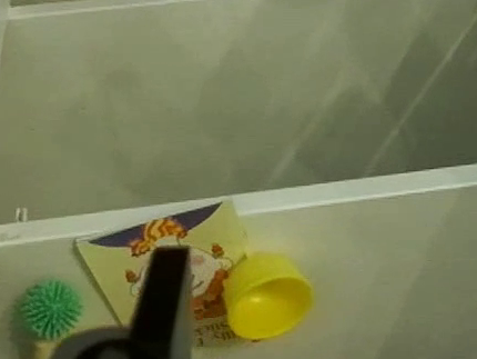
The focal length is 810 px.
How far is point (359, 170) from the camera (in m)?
0.901
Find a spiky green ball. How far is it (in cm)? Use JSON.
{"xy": [51, 306], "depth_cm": 52.0}
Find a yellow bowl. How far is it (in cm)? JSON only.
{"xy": [269, 295], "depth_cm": 53.6}
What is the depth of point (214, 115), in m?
0.824
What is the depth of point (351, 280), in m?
0.583
